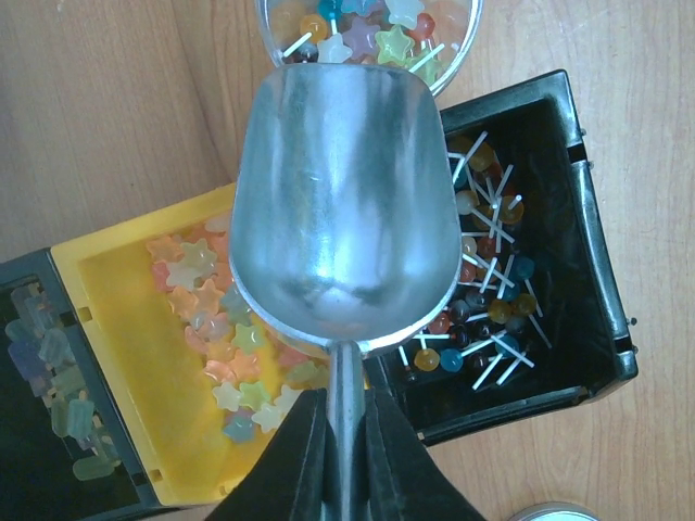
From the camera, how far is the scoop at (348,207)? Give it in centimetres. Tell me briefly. The depth of the scoop at (348,207) is 10.2 cm.
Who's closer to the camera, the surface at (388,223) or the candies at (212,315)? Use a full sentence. Of the two, the surface at (388,223) and the candies at (212,315), the one nearest the camera is the surface at (388,223).
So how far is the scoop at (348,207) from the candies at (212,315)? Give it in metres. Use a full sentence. Between the scoop at (348,207) and the candies at (212,315), the distance is 0.189 m.
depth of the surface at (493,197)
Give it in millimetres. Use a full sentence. The range from the camera to the surface at (493,197) is 238 mm.
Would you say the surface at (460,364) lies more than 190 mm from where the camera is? Yes
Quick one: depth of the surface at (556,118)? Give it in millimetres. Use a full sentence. Along the camera's viewing axis, the surface at (556,118) is 176 mm out.
